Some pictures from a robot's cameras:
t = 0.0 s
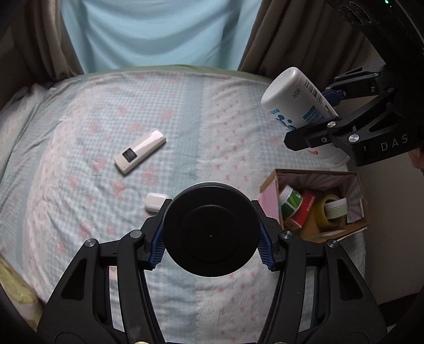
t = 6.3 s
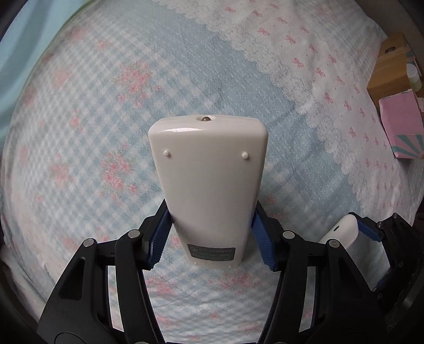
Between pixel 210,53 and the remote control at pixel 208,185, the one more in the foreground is the remote control at pixel 208,185.
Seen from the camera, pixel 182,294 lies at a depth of 0.165 m.
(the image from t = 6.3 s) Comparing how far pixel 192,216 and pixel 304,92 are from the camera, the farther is pixel 304,92.
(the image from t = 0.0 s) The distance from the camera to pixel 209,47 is 0.793 m.
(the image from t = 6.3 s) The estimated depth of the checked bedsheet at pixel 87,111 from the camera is 0.155 m.
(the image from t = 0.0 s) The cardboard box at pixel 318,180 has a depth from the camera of 0.371 m.
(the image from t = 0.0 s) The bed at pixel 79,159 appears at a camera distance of 0.380 m.
